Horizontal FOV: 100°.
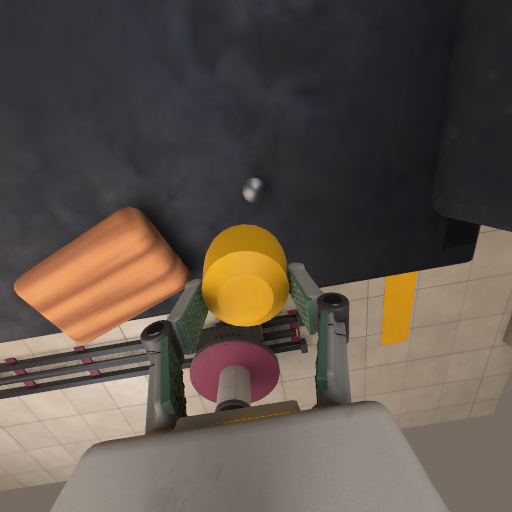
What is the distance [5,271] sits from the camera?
0.36m

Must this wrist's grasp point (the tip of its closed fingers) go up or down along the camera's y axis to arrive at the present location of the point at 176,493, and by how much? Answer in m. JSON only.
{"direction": "down", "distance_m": 0.021}

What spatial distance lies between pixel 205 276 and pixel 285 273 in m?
0.05

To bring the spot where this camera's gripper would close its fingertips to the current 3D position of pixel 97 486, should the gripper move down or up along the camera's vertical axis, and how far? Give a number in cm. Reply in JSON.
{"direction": "down", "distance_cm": 2.3}

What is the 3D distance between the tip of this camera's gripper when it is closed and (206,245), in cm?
21.7

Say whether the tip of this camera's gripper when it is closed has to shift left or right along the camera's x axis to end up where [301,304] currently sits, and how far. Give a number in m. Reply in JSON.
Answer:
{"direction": "right", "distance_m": 0.034}

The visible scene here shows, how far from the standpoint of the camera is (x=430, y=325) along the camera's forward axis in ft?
4.54

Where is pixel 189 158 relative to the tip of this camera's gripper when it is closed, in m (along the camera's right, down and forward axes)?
(-0.089, -0.166, 0.148)

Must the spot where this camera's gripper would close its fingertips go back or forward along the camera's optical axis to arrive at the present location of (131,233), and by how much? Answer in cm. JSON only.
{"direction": "forward", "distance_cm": 13.6}

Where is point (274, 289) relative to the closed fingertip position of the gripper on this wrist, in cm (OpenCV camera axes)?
(1.8, -0.5, -2.0)

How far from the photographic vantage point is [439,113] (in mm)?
297

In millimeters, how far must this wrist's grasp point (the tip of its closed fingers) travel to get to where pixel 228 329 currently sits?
1123

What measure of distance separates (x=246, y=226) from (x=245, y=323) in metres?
0.07

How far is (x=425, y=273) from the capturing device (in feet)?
4.05

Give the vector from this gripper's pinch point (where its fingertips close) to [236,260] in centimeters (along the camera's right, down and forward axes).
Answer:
(-0.6, -2.3, -2.3)

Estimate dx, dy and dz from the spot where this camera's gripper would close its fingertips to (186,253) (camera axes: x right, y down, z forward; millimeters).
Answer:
(-111, -30, 202)

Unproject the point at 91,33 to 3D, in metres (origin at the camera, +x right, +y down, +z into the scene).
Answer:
(-0.194, -0.262, 0.250)

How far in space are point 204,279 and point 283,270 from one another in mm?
53

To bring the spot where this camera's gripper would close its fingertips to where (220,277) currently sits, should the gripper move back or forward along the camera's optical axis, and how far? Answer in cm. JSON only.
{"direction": "back", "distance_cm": 2.3}

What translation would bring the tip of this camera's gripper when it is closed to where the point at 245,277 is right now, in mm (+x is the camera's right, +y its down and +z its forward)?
(0, -13, -26)
